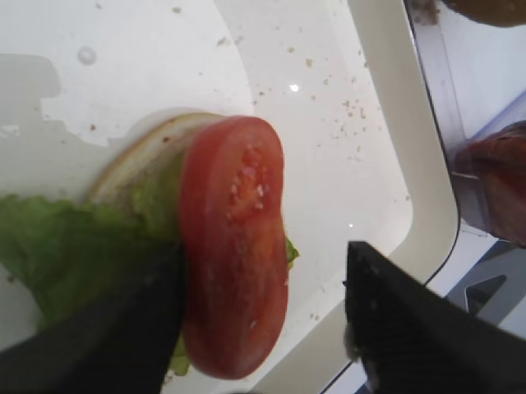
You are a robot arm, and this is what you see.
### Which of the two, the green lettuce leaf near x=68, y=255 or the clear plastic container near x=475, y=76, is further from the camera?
clear plastic container

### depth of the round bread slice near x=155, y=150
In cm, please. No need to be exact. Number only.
14

